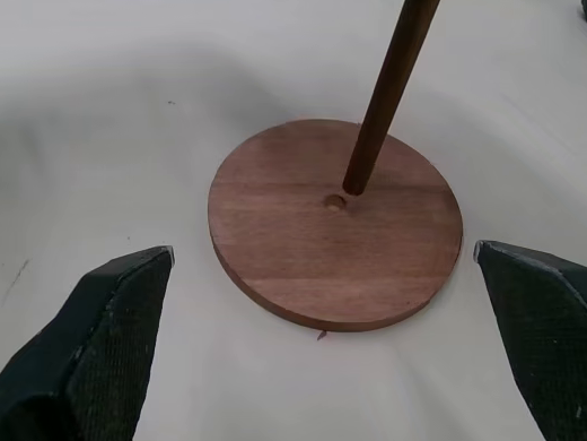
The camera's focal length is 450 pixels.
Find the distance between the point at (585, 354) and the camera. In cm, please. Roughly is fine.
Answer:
roughly 7 cm
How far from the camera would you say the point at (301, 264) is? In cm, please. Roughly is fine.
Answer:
roughly 22 cm
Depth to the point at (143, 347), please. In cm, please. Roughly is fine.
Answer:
roughly 8 cm
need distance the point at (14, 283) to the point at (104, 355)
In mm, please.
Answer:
roughly 181 mm
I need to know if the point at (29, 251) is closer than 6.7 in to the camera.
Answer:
no
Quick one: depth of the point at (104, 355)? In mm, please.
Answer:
roughly 65 mm
